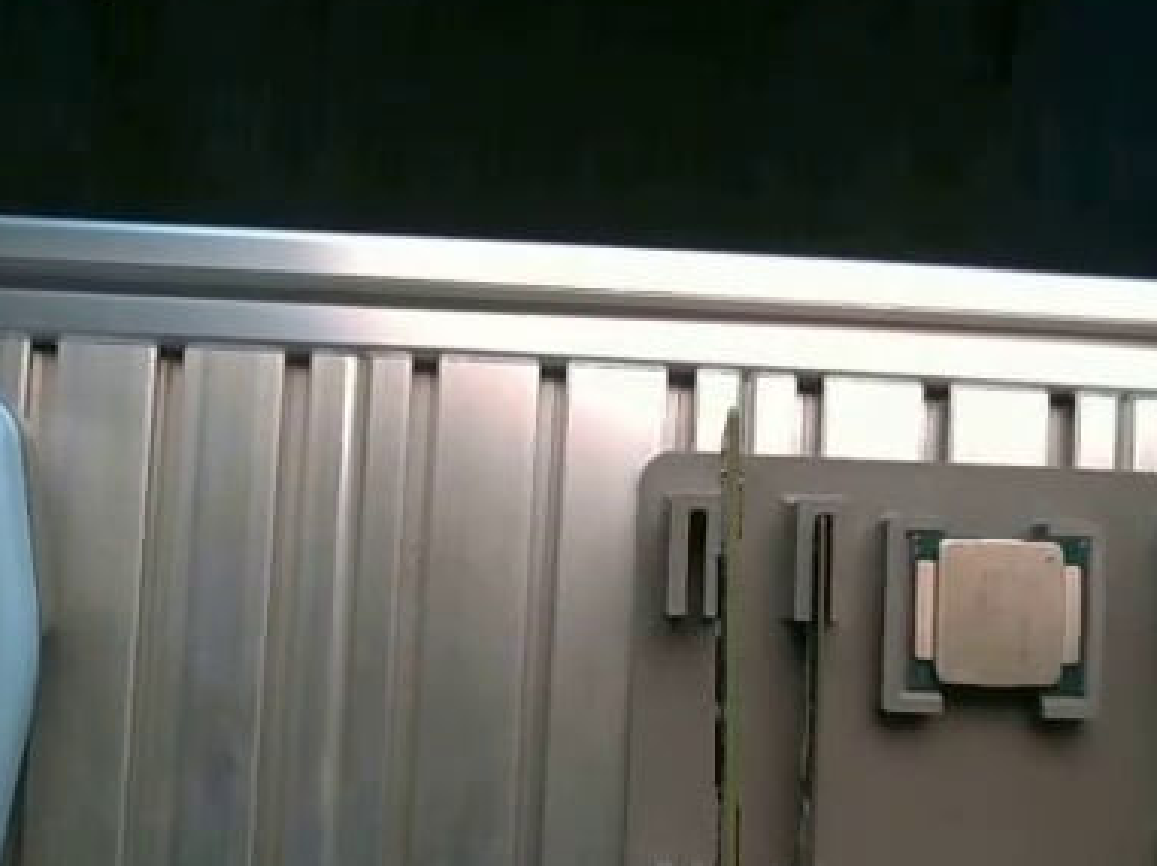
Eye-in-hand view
For a person standing where the camera is and facing the same way, which hand, right or left, is nearer to the square silver processor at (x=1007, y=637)?
right
Taking x to grow rightward, would the offset dx = x_object - x_centre for the square silver processor be positive or negative?
positive
